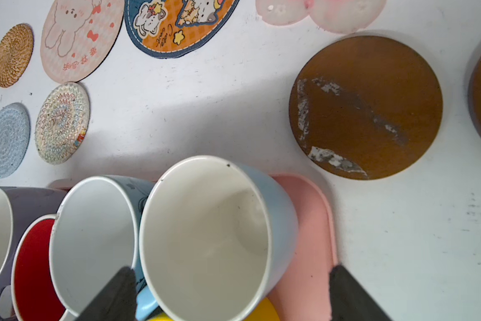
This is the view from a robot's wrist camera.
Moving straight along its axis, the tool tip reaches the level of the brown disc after 13.9cm.
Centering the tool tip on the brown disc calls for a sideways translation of 10.4cm to the right.
